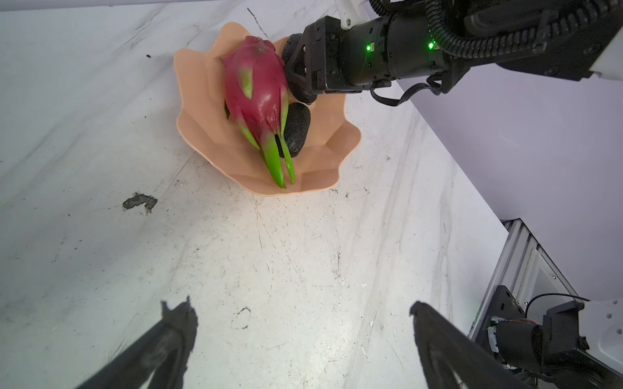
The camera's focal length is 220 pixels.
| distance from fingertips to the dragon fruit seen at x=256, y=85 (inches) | 9.4 |
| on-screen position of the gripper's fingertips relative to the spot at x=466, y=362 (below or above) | above |
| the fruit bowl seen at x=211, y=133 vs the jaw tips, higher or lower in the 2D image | higher |
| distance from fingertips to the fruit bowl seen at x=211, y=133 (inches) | 9.9 |
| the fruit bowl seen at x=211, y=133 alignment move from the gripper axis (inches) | 4.8 to the left, 1.0 up |
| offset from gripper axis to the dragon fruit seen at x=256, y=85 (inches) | 2.4 to the left, 3.0 up |
